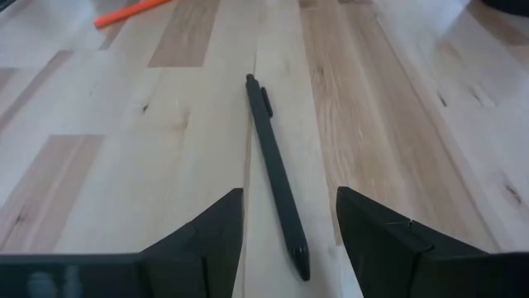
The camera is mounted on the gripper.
| left or right from the jaws to the orange pencil | left |
| the black pen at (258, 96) offset left or right of the gripper (centimeters; positive means right) | -1.6 |
| wrist cam up-down from the gripper axis to the black pen (centimeters; use signs: + is up) | 2.4 |
| Wrist image vertical direction from the tool axis for the orange pencil | up |
